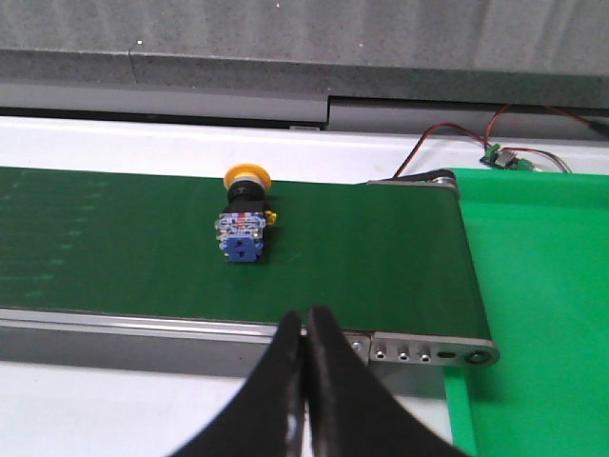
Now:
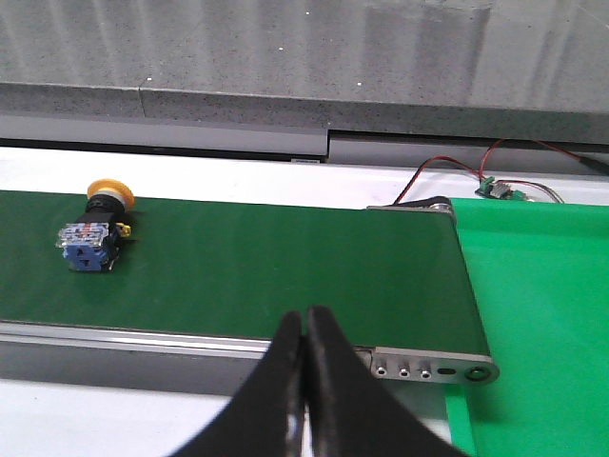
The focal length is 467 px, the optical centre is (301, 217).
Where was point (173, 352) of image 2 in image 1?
[171, 338]
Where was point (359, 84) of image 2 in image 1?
[360, 45]
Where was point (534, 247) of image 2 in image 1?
[539, 219]
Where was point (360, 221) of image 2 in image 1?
[360, 197]
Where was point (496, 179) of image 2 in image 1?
[501, 147]
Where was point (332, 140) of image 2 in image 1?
[332, 106]
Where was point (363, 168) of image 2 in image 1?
[365, 136]
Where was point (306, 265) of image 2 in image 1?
[305, 245]
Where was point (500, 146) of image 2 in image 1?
[508, 111]
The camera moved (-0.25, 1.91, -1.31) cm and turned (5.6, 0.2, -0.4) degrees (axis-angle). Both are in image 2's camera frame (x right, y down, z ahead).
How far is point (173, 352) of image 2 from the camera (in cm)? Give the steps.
Match in image 1: (171, 338)
Lens distortion: small
Corrected for the turn = (171, 338) rotated by (-5.6, -0.2, 0.4) degrees = (164, 387)
Shift in y = 387 - 352 = 35 px
Pixels from centre = 387 - 217 = 170 px
Depth = (focal length * move down - pixels from centre * move ahead) / shift = (467 * 1.91 - 170 * (-1.31)) / 35 = (891.97 - (-222.7)) / 35 = 1114.67 / 35 = 31.8 cm
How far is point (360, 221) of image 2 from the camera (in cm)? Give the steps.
Match in image 1: (360, 197)
Lens distortion: small
Corrected for the turn = (360, 197) rotated by (-5.6, -0.2, 0.4) degrees = (358, 243)
Shift in y = 243 - 221 = 22 px
Pixels from centre = 243 - 217 = 26 px
Depth = (focal length * move down - pixels from centre * move ahead) / shift = (467 * 1.91 - 26 * (-1.31)) / 22 = (891.97 - (-34.06)) / 22 = 926.03 / 22 = 42.1 cm
